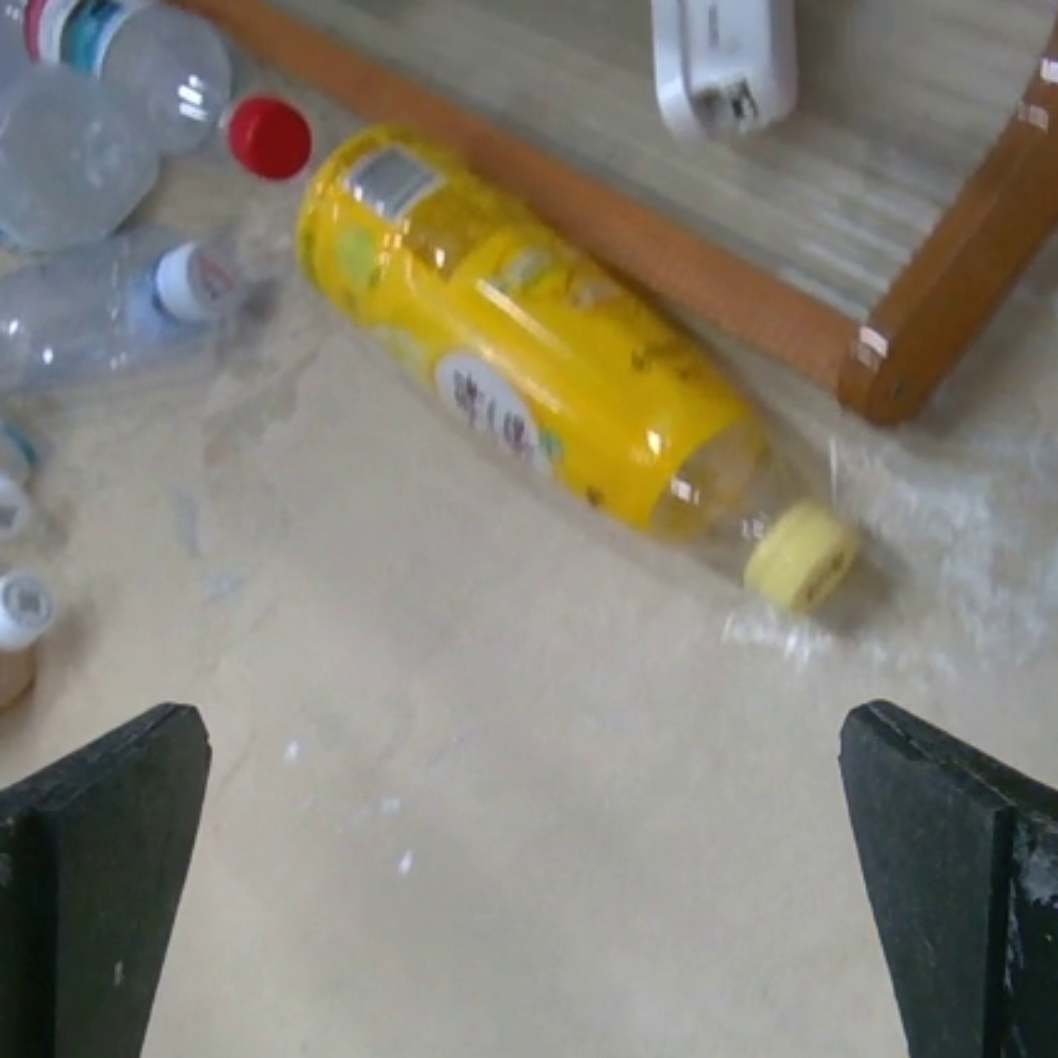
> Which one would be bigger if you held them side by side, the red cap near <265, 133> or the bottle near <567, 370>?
The bottle.
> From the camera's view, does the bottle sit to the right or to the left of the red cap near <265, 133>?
Right.
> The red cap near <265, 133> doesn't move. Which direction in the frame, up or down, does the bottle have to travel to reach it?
Up.
